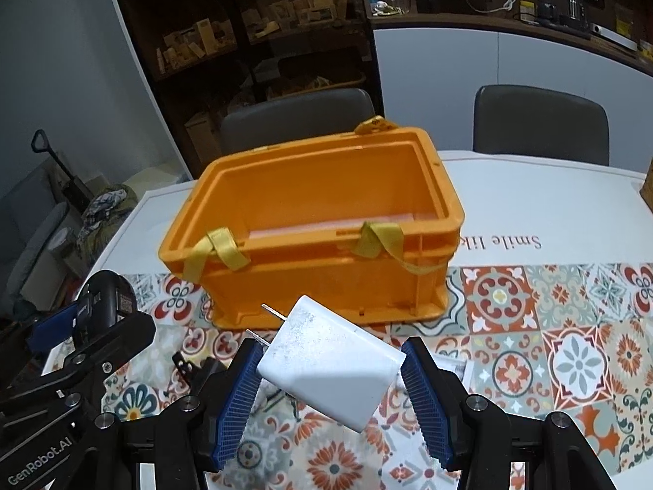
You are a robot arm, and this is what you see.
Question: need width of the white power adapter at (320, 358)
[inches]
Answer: 1.7

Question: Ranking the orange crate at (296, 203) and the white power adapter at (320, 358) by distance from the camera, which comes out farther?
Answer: orange crate

